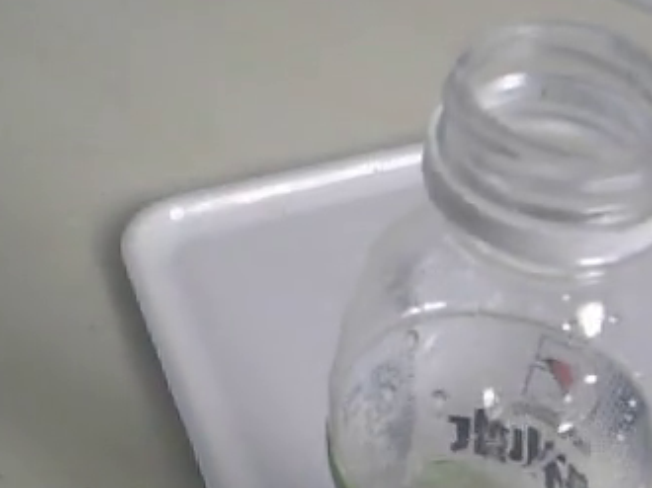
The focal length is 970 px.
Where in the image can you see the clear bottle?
[504, 451]

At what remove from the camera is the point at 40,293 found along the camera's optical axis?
41.6cm

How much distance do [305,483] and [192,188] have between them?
158mm

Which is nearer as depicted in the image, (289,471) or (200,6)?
(289,471)

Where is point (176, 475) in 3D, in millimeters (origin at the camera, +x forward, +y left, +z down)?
(363, 55, 86)

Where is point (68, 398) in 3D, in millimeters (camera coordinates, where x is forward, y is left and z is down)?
(384, 99, 60)

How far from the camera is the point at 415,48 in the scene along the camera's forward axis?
54.1 cm

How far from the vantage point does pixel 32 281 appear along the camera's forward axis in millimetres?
421

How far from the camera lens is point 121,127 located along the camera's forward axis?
483mm

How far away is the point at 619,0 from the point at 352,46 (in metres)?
0.162

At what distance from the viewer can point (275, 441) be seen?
0.371 meters

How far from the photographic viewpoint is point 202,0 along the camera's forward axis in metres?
0.557

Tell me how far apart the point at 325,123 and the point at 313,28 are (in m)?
0.081

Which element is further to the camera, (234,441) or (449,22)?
(449,22)

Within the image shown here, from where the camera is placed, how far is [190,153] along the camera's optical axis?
472 millimetres

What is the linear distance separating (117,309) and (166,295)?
2.1 cm

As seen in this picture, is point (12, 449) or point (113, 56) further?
point (113, 56)

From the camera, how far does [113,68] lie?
51.3 cm
